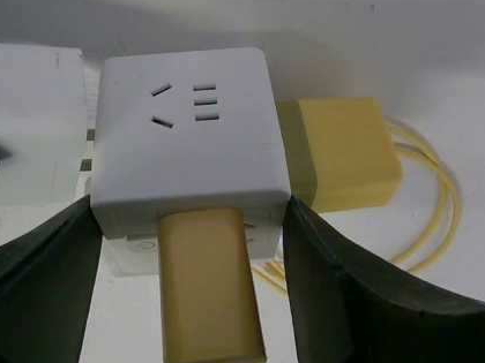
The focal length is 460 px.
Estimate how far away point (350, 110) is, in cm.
16.9
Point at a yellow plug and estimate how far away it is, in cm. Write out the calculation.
Position in the image: (211, 330)
Edge pixels: (162, 302), (253, 292)
Size in the image = √((253 - 162)² + (302 - 292)²) = 92 px
Physical size ≈ 2.5 cm
Depth = focal length · physical size / size in the image = 460 · 2.5 / 92 = 12.5 cm
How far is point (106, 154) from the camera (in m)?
0.137
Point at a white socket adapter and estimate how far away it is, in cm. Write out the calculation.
Position in the image: (188, 140)
Edge pixels: (93, 168), (284, 153)
Size in the image = √((284 - 93)² + (168 - 153)²) = 192 px
Physical size ≈ 5.7 cm
Depth = focal length · physical size / size in the image = 460 · 5.7 / 192 = 13.7 cm
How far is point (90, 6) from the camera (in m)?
0.183
